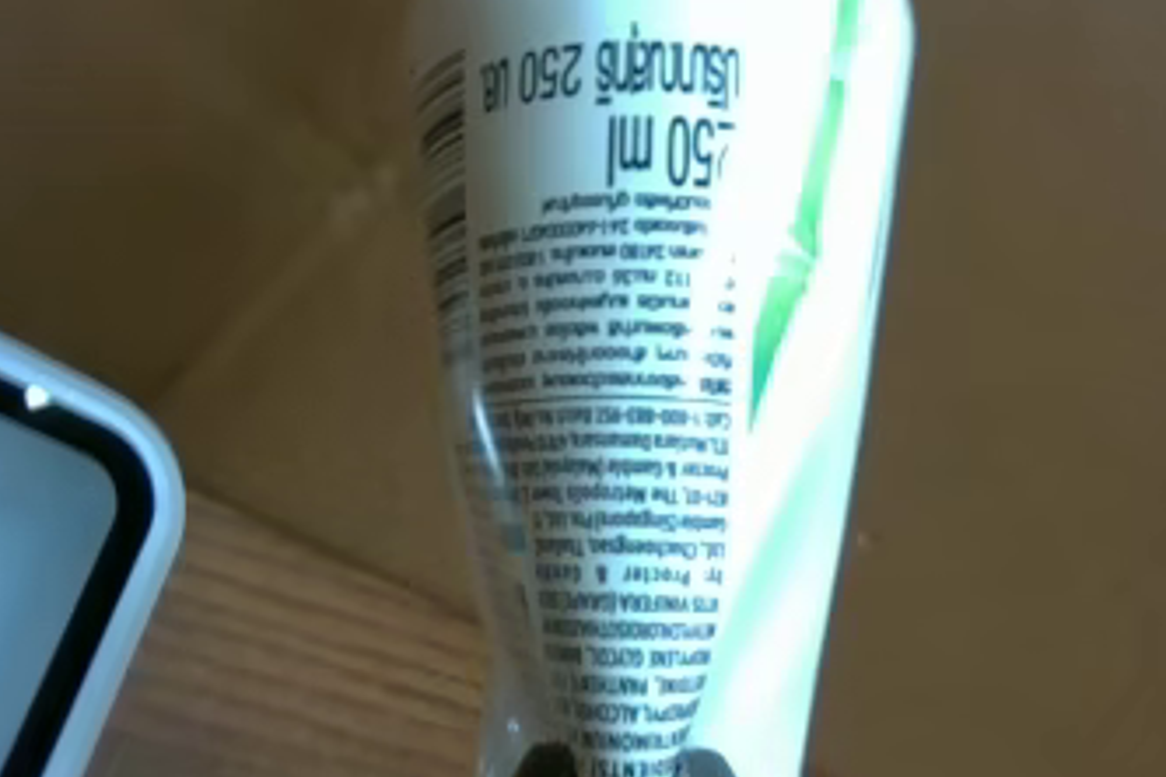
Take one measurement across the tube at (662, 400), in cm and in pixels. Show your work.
Real size ≈ 3.7 cm
Endpoints: (449, 400), (863, 400)
Size in pixels = 863 - 449 = 414 px
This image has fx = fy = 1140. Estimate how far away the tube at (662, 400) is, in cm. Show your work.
Distance from the camera = focal length × real size / size in pixels = 1140 × 3.7 / 414 = 10.2 cm
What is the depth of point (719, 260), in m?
0.095
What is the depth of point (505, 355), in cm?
9.8
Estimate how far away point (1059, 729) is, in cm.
47.4
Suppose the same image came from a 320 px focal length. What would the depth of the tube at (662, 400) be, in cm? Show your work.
Distance from the camera = focal length × real size / size in pixels = 320 × 3.7 / 414 = 2.9 cm
